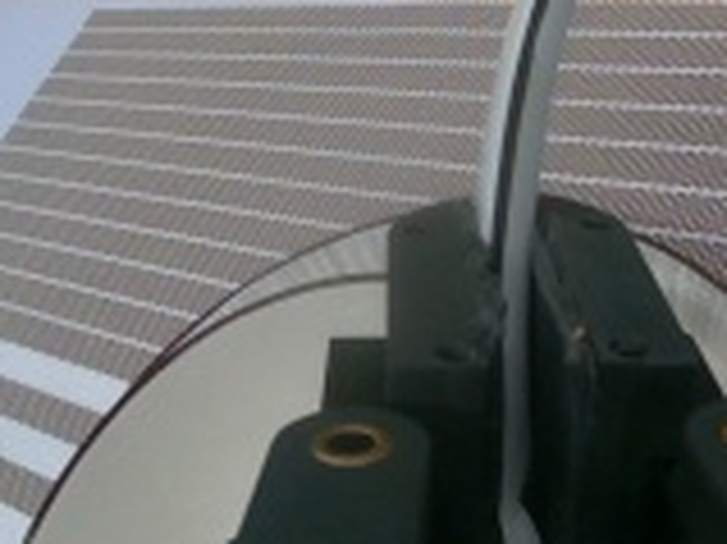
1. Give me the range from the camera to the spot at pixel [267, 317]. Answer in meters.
Maybe 0.180 meters.
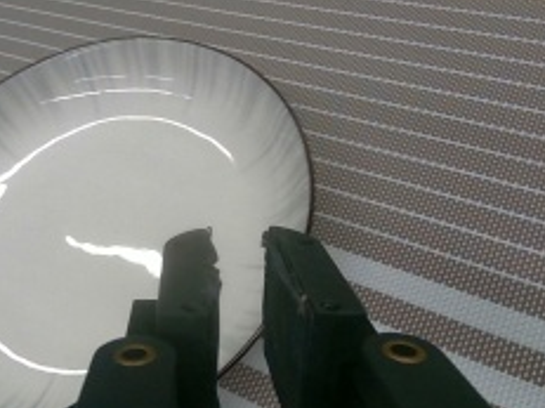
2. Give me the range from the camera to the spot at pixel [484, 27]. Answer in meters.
Maybe 0.262 meters.
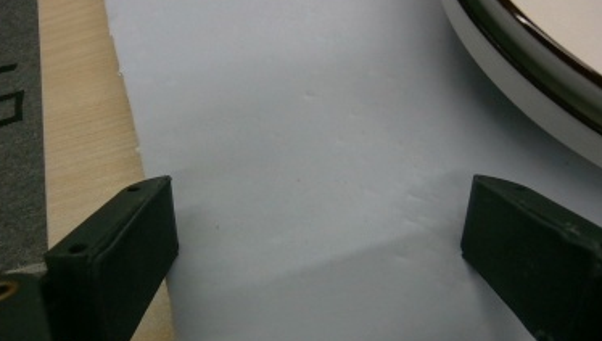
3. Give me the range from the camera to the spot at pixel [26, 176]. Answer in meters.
Maybe 0.746 meters.
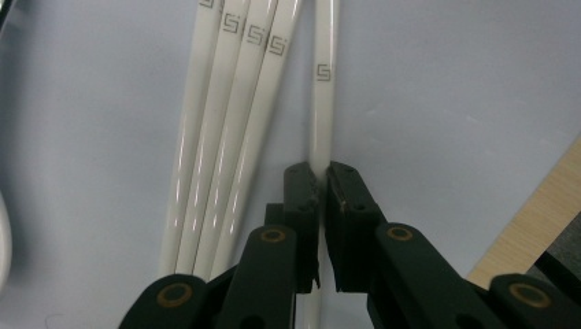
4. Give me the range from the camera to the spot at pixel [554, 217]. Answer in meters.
Maybe 0.129 meters.
